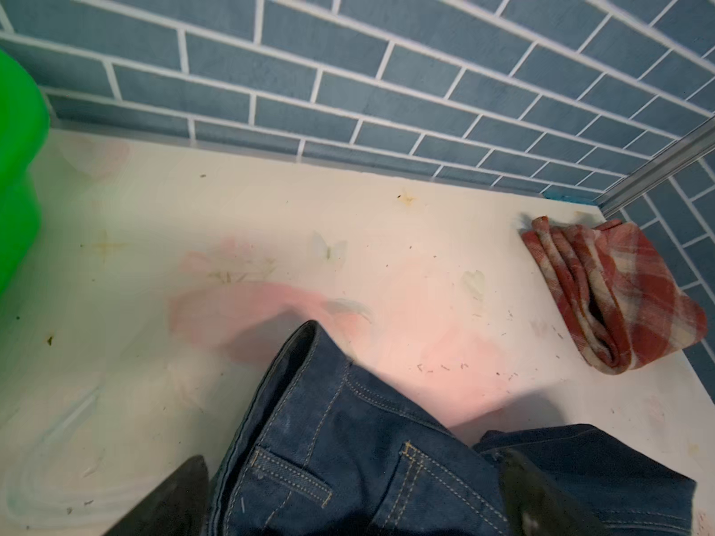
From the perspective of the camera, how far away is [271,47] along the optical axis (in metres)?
0.290

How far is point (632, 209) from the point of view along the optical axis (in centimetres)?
61.0

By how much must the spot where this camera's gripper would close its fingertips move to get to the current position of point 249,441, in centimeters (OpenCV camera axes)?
(-7.3, 5.6, 11.0)

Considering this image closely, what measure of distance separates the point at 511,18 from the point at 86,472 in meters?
0.492

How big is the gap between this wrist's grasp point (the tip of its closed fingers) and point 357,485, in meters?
0.152

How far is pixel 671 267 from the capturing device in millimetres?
557

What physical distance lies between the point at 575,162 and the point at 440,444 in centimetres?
52.4

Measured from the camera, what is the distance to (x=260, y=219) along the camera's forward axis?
310 mm

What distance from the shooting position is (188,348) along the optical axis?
0.230 metres

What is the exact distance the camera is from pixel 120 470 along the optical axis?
0.596 ft

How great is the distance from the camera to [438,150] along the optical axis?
1.454ft

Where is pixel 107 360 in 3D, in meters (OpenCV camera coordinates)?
(-0.180, 0.062, 0.207)

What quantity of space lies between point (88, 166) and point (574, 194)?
755 millimetres

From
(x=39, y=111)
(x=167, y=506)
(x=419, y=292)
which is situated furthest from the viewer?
(x=419, y=292)

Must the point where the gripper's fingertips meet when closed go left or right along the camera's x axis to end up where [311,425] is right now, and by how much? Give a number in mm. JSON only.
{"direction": "left", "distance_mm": 31}

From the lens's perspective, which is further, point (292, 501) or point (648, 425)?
point (648, 425)

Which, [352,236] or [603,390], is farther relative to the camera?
[603,390]

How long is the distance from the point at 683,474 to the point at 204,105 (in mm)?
696

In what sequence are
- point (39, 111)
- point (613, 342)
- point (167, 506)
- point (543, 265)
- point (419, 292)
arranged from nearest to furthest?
point (167, 506)
point (39, 111)
point (419, 292)
point (613, 342)
point (543, 265)

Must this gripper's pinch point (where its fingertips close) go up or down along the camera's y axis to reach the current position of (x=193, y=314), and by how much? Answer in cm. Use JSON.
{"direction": "up", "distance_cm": 2.2}

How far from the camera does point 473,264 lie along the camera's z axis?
1.304ft

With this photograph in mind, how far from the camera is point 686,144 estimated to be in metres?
0.535

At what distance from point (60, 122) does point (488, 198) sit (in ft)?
1.721

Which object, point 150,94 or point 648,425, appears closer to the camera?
point 150,94

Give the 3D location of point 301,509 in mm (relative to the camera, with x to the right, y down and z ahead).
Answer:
(-38, 156, 194)

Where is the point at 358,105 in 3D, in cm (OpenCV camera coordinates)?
(0.0, -17.2, 35.8)

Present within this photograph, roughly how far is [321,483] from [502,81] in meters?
0.432
